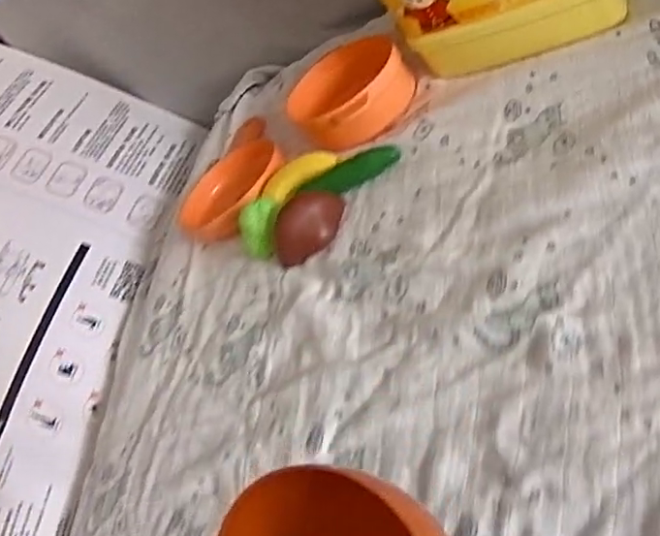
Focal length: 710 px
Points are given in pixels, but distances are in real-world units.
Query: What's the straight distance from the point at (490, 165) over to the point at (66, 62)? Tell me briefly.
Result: About 574 millimetres.
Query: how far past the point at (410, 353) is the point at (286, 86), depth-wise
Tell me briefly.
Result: My estimate is 269 millimetres.
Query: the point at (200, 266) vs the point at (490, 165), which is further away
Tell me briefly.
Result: The point at (200, 266) is deeper.
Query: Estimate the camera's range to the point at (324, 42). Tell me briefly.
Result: Roughly 671 millimetres.
